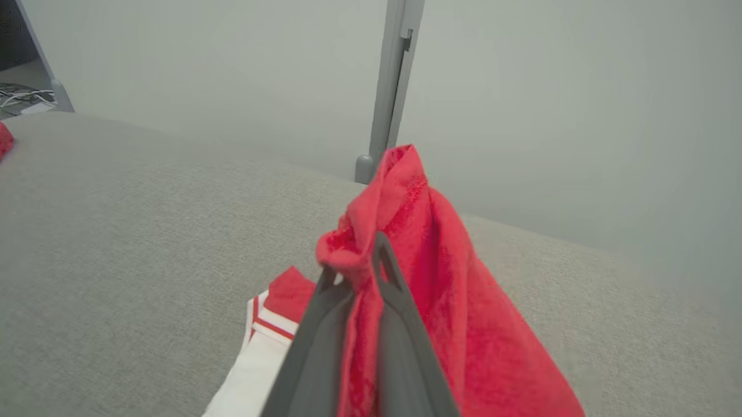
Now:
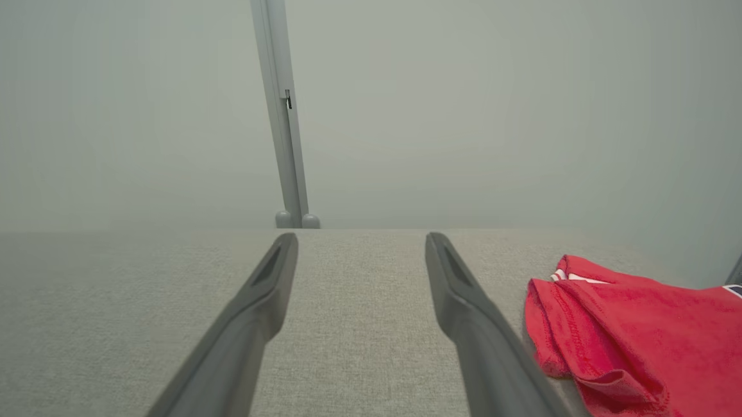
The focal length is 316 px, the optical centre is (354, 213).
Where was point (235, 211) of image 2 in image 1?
[319, 143]
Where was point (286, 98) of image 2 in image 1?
[406, 38]
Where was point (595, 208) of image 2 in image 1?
[701, 247]
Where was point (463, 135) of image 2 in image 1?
[591, 130]
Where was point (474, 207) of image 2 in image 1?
[568, 207]
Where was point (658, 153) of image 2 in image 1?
out of view
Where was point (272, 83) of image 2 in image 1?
[395, 18]
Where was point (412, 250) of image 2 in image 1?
[514, 261]
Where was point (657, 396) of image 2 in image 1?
out of view
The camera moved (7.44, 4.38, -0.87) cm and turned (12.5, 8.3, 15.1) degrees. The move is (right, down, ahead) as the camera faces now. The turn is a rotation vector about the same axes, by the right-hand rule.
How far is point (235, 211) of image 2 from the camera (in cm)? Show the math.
Same point in image 1: (319, 143)
Lens distortion: small
With the camera's turn undone = (319, 143) rotated by (-12.5, -8.3, -15.1) degrees = (265, 229)
Shift in x = 265 - 235 = 30 px
Pixels from centre = 265 - 354 = -89 px
Depth = (focal length * move right - pixels from centre * move ahead) / shift = (316 * 7.44 - (-89) * (-0.87)) / 30 = (2351.04 - 77.43) / 30 = 2273.61 / 30 = 75.8 cm
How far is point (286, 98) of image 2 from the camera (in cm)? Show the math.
Same point in image 1: (406, 38)
Lens distortion: small
With the camera's turn undone = (406, 38) rotated by (-12.5, -8.3, -15.1) degrees = (323, 118)
Shift in x = 323 - 286 = 37 px
Pixels from centre = 323 - 354 = -31 px
Depth = (focal length * move right - pixels from centre * move ahead) / shift = (316 * 7.44 - (-31) * (-0.87)) / 37 = (2351.04 - 26.97) / 37 = 2324.07 / 37 = 62.8 cm
